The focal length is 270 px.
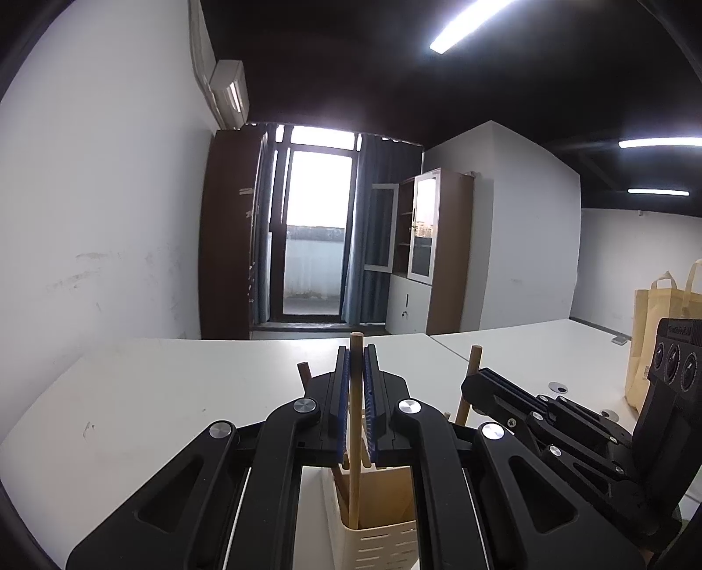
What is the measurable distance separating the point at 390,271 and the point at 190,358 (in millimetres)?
2454

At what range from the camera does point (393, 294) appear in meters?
2.82

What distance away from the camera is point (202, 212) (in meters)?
1.74

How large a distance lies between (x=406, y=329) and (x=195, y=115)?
8.108 feet

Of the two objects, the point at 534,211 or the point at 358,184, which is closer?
the point at 534,211

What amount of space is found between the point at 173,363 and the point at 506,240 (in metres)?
2.33

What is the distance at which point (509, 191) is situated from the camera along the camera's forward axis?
1.93 metres

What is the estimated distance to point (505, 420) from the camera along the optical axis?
0.385ft

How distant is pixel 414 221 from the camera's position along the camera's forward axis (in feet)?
7.97

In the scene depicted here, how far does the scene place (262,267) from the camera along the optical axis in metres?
2.81

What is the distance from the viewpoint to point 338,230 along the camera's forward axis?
3112mm

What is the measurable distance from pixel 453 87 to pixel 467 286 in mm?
1909

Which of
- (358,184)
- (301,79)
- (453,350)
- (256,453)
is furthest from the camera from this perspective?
(358,184)

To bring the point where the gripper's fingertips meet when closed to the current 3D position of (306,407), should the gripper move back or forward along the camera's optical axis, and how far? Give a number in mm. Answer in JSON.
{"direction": "back", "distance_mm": 46}

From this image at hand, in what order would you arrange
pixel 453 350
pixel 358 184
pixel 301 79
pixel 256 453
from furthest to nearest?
pixel 358 184
pixel 301 79
pixel 453 350
pixel 256 453

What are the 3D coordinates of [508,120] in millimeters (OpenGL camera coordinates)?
(1627, 1808, -2113)

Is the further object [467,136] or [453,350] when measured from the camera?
[467,136]

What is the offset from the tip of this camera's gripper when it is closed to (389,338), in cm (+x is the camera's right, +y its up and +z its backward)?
(10.7, -12.2, -72.4)

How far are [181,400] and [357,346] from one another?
46.7 centimetres

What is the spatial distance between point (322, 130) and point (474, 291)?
248.0cm

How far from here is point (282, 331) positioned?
277.7cm

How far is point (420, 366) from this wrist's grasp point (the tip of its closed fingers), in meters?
0.58

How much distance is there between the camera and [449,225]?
2111mm

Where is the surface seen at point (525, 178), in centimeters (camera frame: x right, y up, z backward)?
(154.1, 101.3, -195.3)

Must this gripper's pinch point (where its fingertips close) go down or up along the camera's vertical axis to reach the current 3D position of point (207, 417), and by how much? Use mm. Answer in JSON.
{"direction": "down", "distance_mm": 184}

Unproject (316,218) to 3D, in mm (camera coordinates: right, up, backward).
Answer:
(-462, 825, -3027)

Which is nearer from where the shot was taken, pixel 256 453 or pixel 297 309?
pixel 256 453
